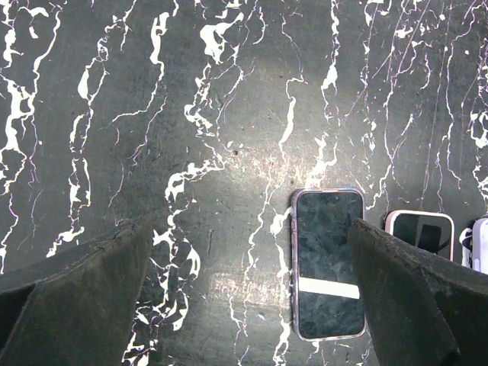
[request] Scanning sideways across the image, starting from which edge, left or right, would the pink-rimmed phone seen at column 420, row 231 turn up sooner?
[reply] right
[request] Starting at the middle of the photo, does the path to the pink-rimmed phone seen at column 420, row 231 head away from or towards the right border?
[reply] towards
